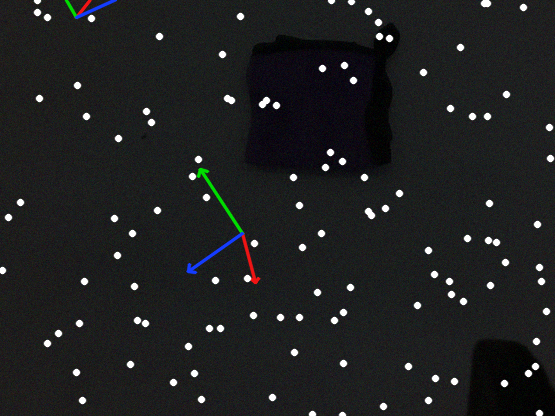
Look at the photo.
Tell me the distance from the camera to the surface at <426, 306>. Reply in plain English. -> The surface at <426, 306> appears at a camera distance of 504 millimetres.
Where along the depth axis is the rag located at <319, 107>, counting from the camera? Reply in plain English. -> The rag located at <319, 107> has a depth from the camera of 580 millimetres.
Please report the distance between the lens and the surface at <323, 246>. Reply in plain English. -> The estimated depth of the surface at <323, 246> from the camera is 532 millimetres.
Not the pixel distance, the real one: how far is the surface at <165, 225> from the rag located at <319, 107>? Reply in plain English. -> The estimated distance from the rag located at <319, 107> to the surface at <165, 225> is 149 millimetres.
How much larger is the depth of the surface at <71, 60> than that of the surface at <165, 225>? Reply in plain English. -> The depth of the surface at <71, 60> exceeds that of the surface at <165, 225> by 89 millimetres.
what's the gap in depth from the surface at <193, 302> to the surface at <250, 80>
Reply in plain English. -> Along the optical axis, the surface at <250, 80> lies beyond the surface at <193, 302> by 84 millimetres.
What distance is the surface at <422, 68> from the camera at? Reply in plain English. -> The surface at <422, 68> sits 603 millimetres from the camera.
